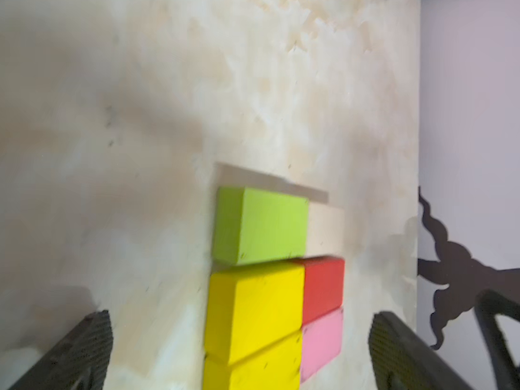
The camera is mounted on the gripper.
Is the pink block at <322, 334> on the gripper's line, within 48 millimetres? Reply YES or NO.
NO
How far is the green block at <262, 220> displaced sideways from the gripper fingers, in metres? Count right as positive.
+0.012
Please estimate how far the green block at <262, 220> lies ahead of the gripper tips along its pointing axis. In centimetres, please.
4.8
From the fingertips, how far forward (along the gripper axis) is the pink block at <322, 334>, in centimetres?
6.1
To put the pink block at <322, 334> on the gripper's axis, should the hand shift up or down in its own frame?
down
